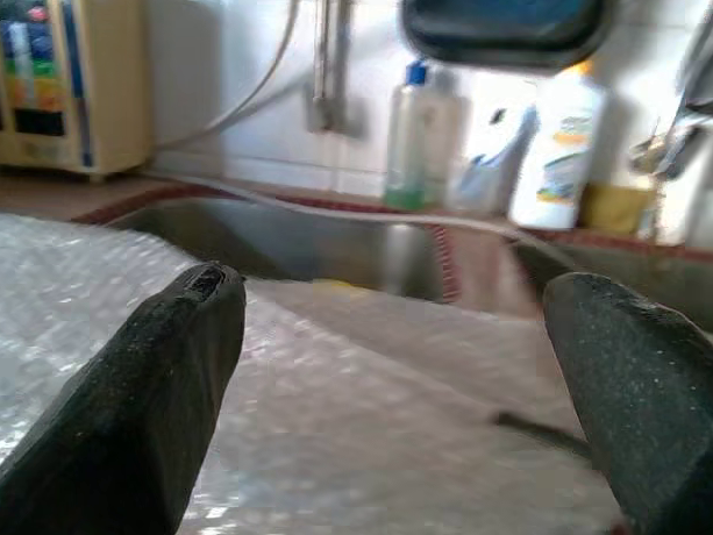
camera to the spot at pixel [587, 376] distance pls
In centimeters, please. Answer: 8.6 centimeters or so.
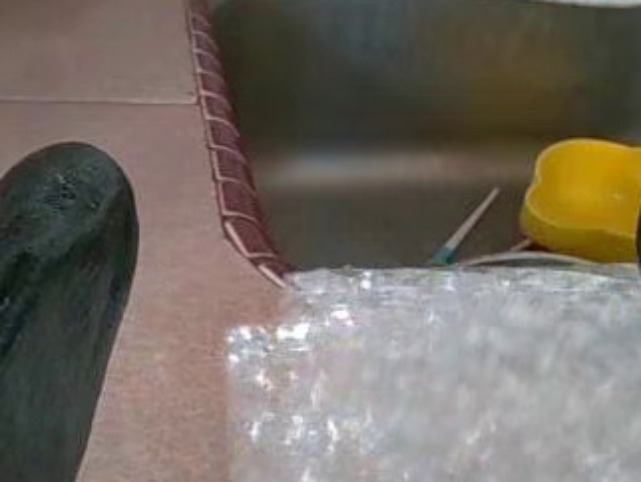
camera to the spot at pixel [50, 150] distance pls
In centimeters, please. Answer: 9.6 centimeters or so.
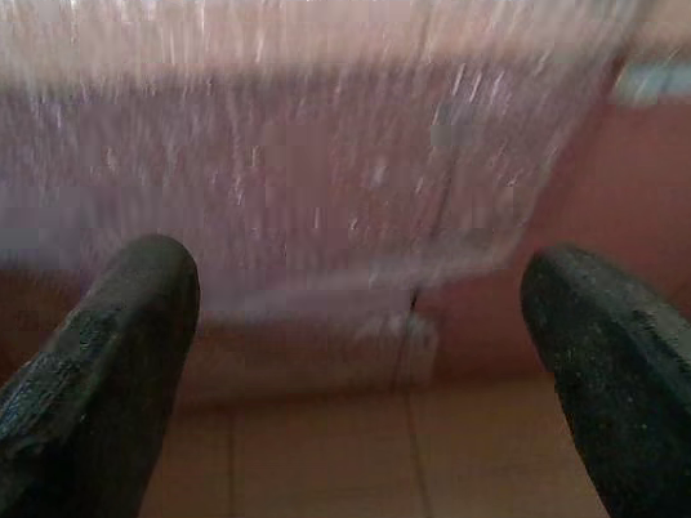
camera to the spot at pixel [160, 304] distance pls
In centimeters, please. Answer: 8.1 centimeters or so.
